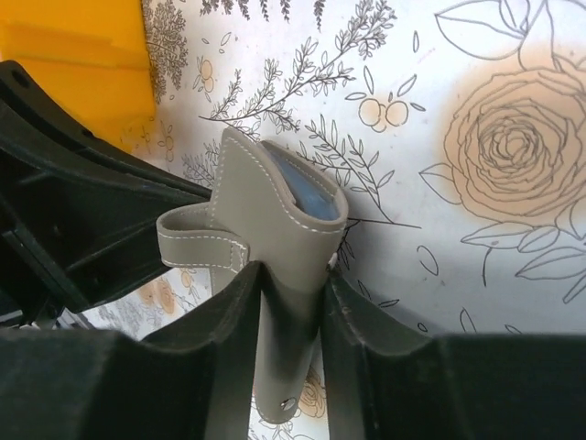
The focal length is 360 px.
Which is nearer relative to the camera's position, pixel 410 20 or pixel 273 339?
pixel 410 20

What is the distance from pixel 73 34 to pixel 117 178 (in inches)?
4.05

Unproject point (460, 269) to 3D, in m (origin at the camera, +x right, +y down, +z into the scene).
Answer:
(0.053, 0.014, 0.113)

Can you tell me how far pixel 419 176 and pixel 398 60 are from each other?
0.04 metres

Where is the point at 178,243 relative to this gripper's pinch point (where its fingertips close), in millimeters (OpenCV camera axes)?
(-47, -11, 2)

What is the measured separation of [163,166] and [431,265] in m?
0.19

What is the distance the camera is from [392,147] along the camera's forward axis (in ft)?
0.40

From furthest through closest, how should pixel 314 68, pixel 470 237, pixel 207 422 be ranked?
pixel 314 68 → pixel 470 237 → pixel 207 422

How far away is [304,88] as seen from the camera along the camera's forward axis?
0.14m

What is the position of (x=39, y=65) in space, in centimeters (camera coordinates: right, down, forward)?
(-12.9, -8.1, 18.1)

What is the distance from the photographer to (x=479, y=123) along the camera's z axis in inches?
4.00

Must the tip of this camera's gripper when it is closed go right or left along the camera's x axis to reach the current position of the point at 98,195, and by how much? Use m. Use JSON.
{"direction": "left", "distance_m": 0.081}

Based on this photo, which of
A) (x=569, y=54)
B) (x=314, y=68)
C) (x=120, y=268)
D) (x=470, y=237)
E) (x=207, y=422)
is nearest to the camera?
(x=207, y=422)

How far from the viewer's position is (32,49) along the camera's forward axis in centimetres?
17.7

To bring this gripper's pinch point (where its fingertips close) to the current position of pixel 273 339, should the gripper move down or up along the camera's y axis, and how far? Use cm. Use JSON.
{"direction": "down", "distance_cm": 2.5}

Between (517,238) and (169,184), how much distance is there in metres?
0.14

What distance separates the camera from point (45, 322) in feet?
0.49

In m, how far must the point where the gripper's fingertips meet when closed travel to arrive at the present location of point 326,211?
0.04

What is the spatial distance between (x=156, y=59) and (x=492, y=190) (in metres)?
0.21

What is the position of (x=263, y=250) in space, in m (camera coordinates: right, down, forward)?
(-0.011, 0.010, 0.133)

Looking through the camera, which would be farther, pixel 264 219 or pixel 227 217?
pixel 227 217

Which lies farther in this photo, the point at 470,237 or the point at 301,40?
the point at 301,40

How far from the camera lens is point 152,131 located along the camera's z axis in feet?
0.80

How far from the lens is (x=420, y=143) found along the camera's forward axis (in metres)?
0.12

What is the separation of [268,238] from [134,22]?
0.18m

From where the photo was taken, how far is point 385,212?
0.13 metres

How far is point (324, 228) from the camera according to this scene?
0.358ft
